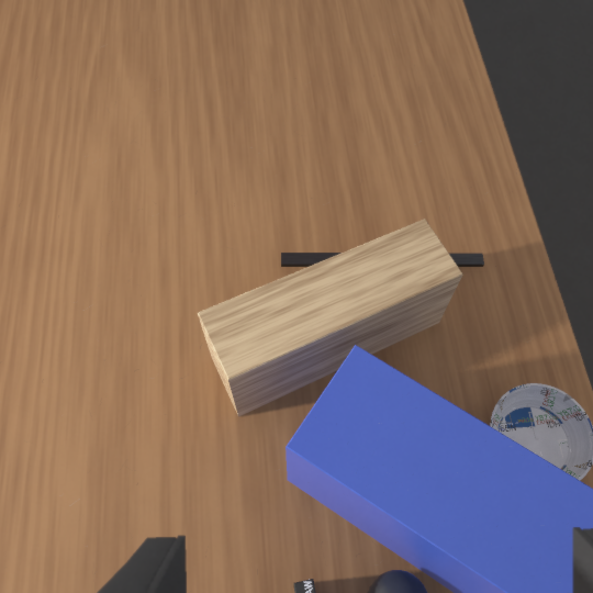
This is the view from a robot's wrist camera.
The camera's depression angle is 63 deg.
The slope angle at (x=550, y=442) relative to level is 0 deg.
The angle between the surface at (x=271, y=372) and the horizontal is 90 deg.
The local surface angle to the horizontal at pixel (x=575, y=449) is 59 deg.
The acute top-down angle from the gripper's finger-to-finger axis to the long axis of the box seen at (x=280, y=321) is 26 deg.
